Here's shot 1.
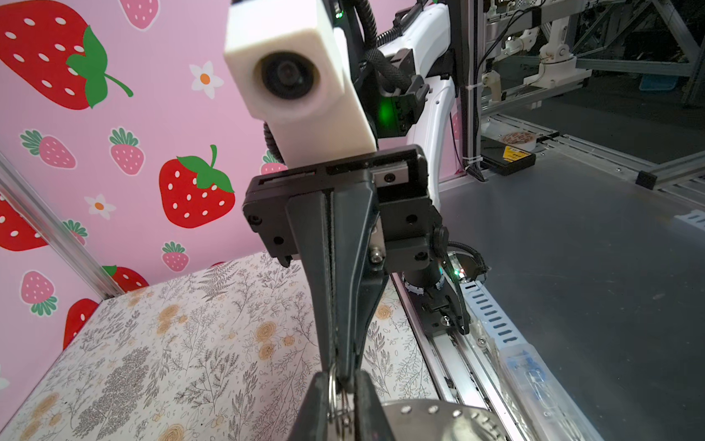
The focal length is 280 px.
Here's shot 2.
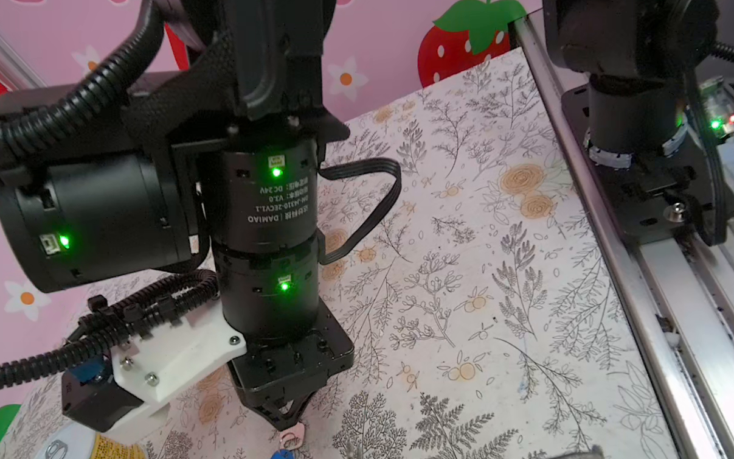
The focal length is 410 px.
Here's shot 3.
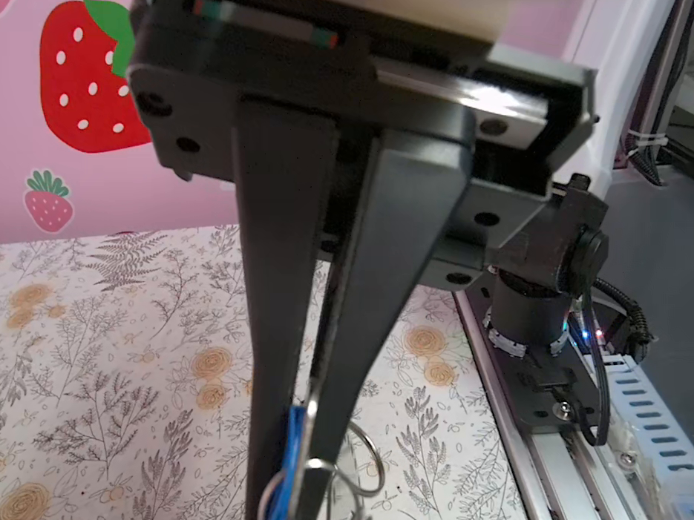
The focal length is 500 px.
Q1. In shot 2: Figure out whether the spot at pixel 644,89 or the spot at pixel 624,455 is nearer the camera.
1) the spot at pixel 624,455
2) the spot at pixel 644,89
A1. 1) the spot at pixel 624,455

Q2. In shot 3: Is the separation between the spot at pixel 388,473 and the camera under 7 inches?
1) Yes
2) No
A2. 2) No

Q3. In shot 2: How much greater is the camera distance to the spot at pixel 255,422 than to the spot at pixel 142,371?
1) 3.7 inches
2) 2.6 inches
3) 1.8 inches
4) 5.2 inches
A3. 4) 5.2 inches

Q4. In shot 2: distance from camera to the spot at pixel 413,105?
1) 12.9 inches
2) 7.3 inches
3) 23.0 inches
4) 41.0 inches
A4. 3) 23.0 inches

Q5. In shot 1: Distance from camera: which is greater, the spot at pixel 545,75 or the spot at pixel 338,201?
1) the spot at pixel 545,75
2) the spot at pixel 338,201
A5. 1) the spot at pixel 545,75

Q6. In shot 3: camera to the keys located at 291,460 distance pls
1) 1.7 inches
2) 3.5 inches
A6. 2) 3.5 inches

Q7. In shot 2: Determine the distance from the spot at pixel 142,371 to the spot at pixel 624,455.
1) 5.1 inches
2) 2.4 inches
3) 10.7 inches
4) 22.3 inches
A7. 3) 10.7 inches

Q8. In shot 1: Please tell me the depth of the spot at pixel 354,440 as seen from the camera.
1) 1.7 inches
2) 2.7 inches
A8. 2) 2.7 inches

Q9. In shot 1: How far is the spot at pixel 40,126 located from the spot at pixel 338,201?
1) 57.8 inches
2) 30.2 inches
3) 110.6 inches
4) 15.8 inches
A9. 2) 30.2 inches

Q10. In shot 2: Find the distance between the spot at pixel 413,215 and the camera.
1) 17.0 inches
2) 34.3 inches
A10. 1) 17.0 inches

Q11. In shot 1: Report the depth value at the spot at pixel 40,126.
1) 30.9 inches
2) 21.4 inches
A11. 2) 21.4 inches

